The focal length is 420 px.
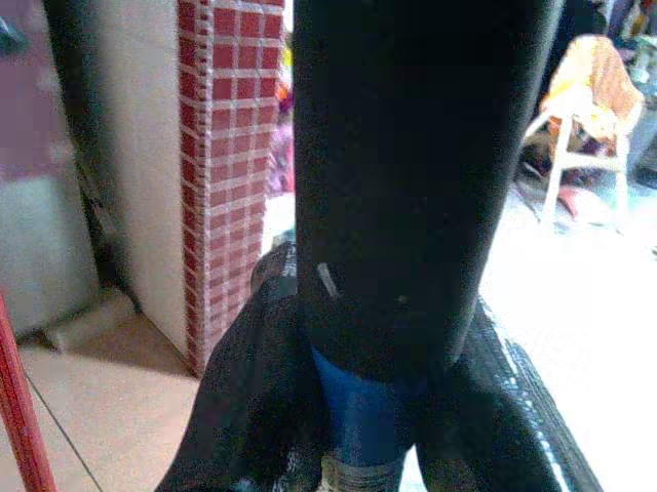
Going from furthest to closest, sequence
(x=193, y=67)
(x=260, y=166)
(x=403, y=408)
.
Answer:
(x=260, y=166), (x=193, y=67), (x=403, y=408)

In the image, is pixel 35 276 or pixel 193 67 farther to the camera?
pixel 35 276

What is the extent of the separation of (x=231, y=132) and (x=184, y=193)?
15.4cm

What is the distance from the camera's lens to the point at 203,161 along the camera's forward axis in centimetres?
72.6

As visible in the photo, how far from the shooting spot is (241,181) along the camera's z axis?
0.813 meters

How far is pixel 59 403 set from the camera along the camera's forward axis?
0.916 meters

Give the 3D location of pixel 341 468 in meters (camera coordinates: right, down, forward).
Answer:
(0.002, 0.040, 0.072)

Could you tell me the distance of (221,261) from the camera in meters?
0.871

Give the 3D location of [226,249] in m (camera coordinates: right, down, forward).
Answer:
(-0.214, 0.020, 0.866)

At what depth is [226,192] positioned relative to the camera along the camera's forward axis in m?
0.795

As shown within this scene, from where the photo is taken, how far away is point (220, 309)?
93.6 cm

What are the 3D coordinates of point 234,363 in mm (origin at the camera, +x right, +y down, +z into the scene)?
(-14, 18, 60)

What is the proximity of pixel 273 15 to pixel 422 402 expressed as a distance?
0.760 metres

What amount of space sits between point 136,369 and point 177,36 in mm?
765

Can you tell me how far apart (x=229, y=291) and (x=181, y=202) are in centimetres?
23.5

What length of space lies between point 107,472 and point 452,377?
997mm

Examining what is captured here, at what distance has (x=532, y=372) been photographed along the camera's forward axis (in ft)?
0.202

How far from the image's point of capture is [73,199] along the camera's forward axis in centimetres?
91.7

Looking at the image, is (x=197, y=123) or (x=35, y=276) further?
(x=35, y=276)

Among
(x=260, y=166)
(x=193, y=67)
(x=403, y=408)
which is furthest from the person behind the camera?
(x=260, y=166)

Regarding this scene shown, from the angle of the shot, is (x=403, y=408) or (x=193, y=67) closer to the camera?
(x=403, y=408)

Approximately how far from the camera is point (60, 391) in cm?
93.7

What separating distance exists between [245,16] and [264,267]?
694 millimetres
